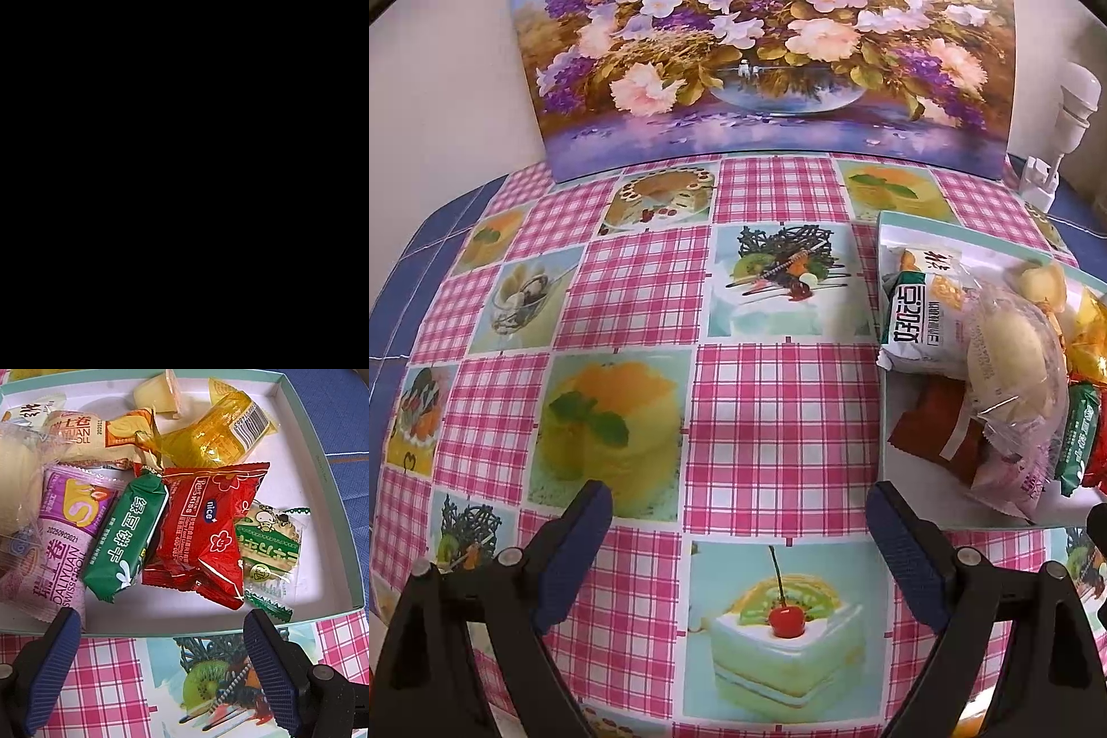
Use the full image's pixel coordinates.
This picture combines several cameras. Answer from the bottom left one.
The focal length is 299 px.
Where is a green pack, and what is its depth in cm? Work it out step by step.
Pixel: (126, 539)
Edge pixels: (98, 599), (156, 473)
Apparent span = sqrt((156 - 98)^2 + (599 - 473)^2) = 139 px
True span ≈ 7.9 cm
Depth = focal length * true span / apparent span = 299 * 7.9 / 139 = 17.0 cm
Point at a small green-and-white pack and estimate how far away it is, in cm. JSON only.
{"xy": [267, 548], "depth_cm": 18.2}
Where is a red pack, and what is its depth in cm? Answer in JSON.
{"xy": [201, 526], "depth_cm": 15.0}
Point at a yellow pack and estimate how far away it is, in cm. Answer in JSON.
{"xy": [217, 433], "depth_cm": 19.3}
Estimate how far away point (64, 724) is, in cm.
15.3
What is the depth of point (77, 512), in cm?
17.3
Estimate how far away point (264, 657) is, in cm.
8.9
